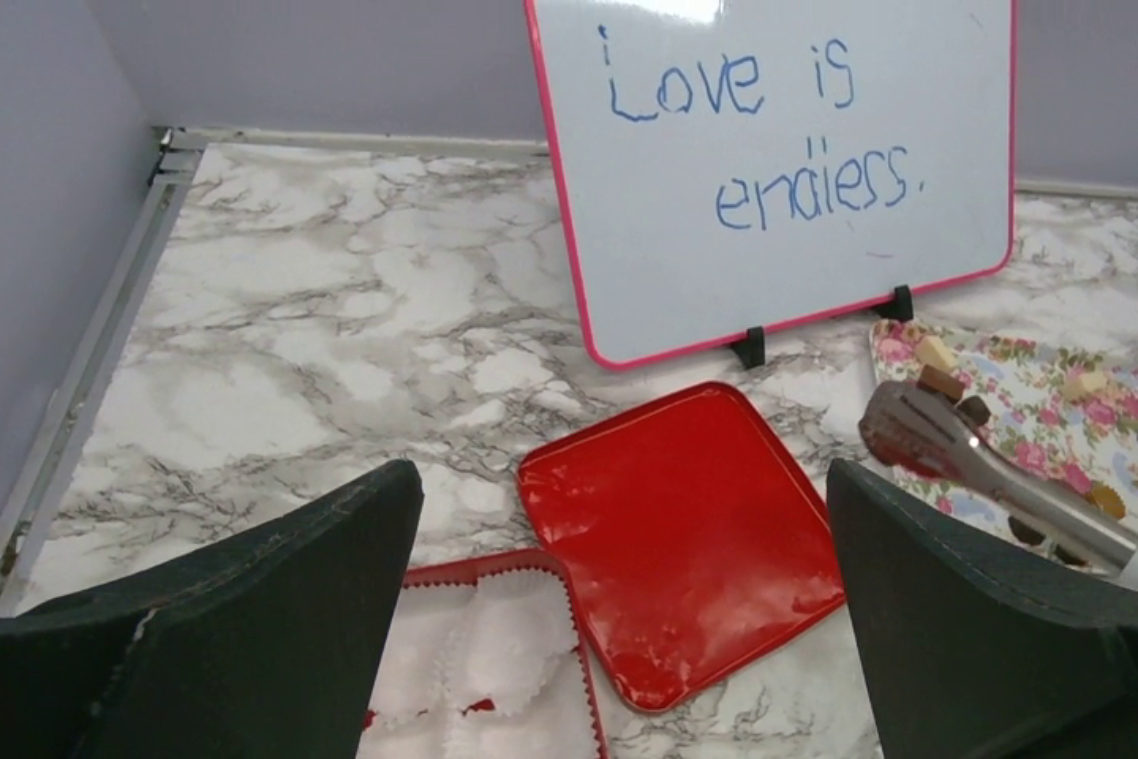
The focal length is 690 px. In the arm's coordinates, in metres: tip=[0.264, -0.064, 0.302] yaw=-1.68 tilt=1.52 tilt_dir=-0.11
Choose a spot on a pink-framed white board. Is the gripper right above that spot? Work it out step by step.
Pink-framed white board: pixel (780, 133)
Spot straight below the gripper: (553, 730)
Error right in the picture ≈ 0.129 m
Error up in the picture ≈ 0.385 m
Picture right, in the arm's axes = (cos(yaw), sin(yaw)) = (cos(-1.68), sin(-1.68)) = (-0.109, -0.994)
Picture up, in the arm's axes = (-sin(yaw), cos(yaw)) = (0.994, -0.109)
Move = error right * picture right + error up * picture up = 0.129 * (-0.109, -0.994) + 0.385 * (0.994, -0.109) = (0.369, -0.170) m
Goal = tip + move = (0.264, -0.064) + (0.369, -0.170) = (0.633, -0.234) m
Distance to move = sqrt(0.369^2 + (-0.170)^2) = 0.406 m
Lined up (within 0.02 m)? 0.406 >= 0.02, so no
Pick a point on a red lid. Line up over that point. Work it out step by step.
Red lid: pixel (674, 506)
Spot straight below the gripper: (553, 730)
Error right in the picture ≈ 0.070 m
Error up in the picture ≈ 0.142 m
Picture right, in the arm's axes = (cos(yaw), sin(yaw)) = (cos(-1.68), sin(-1.68)) = (-0.109, -0.994)
Picture up, in the arm's axes = (-sin(yaw), cos(yaw)) = (0.994, -0.109)
Move = error right * picture right + error up * picture up = 0.070 * (-0.109, -0.994) + 0.142 * (0.994, -0.109) = (0.134, -0.085) m
Goal = tip + move = (0.264, -0.064) + (0.134, -0.085) = (0.398, -0.149) m
Distance to move = sqrt(0.134^2 + (-0.085)^2) = 0.159 m
Already lined up (within 0.02 m)? 0.159 >= 0.02, so no
